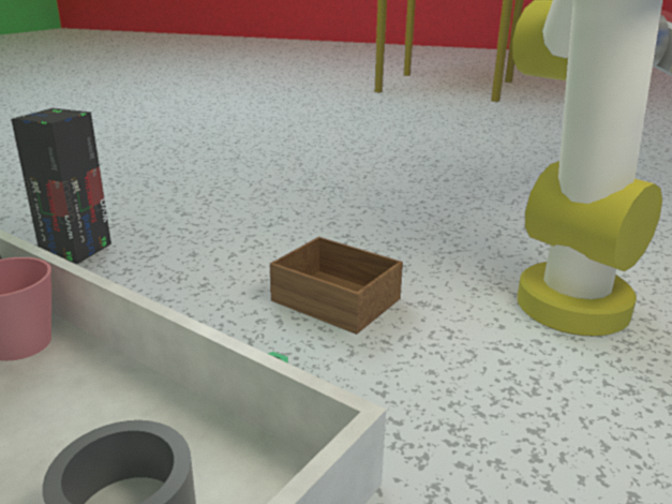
Of the two, the box @ x=63, y=181 and the point at x=162, y=141, which one is farther back?
It would be the point at x=162, y=141.

Does the gap between the lens and the bin @ x=341, y=272 exceed 160cm? Yes or no?
No

If I'm looking through this camera, how far away is the point at x=20, y=159?
Looks like 77.2cm.

The point at x=625, y=352 is less than 30cm from camera, true? Yes or no?
No

Please identify which of the point at x=252, y=270 and the point at x=317, y=380 is nearest the camera.
The point at x=317, y=380, I think.

Quick one: the point at x=48, y=234 or the point at x=251, y=356, which is farther out from the camera?
That would be the point at x=48, y=234.

Distance of the bin @ x=341, y=272 relative to the box @ x=63, y=181?
It's about 37.9cm.

